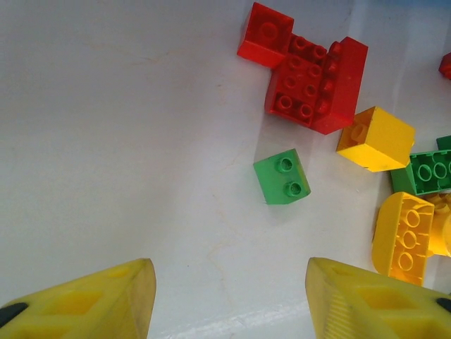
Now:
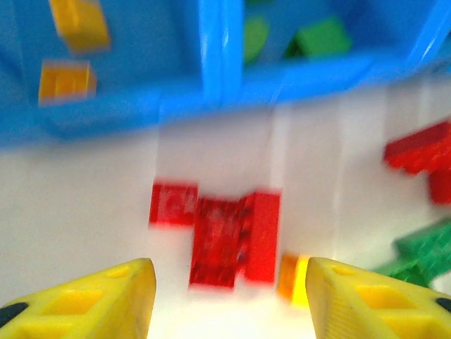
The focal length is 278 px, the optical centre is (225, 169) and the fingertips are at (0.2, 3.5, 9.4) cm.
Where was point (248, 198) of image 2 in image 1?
[337, 45]
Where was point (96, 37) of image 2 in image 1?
out of view
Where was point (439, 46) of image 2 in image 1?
out of view
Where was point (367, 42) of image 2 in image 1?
out of view
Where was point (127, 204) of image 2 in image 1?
[212, 29]
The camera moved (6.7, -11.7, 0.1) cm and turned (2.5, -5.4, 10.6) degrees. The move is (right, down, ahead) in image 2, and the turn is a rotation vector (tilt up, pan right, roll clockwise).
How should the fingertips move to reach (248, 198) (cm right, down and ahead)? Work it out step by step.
In image 1: (337, 45)
Lens distortion: small
With the camera's turn undone = (337, 45) rotated by (-2.5, 5.4, -10.6) degrees = (341, 34)
Parallax in y = 34 - 198 = -164 px
Pixels from centre = 34 - 169 = -135 px
Depth = (focal length × move down - pixels from centre × move ahead) / parallax = (278 × (-11.7) - (-135) × 0.1) / (-164) = (-3252.6 - (-13.5)) / (-164) = -3239.1 / (-164) = 19.8 cm
Right of the camera = (x - centre x) × depth / focal length = (248 - 225) × 19.8 / 278 = 1.6 cm
Down from the camera = (y - centre y) × depth / focal length = (198 - 169) × 19.8 / 278 = 2.1 cm
From the fingertips = (right, down, depth) - fingertips = (1.6, 2.1, 19.8) - (0.2, 3.5, 9.4) = (1.4, -1.4, 10.4) cm
Between the fingers? no
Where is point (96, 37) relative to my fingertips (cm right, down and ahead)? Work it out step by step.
In image 1: out of view, so can't triangulate
Estimated depth ≈ 21.4 cm
Right of the camera ≈ -10.1 cm
Down from the camera ≈ -10.3 cm
From the fingertips = (right, down, depth) - fingertips = (-10.1, -10.3, 21.4) - (0.2, 3.5, 9.4) = (-10.3, -13.8, 12.0) cm
Between the fingers? no
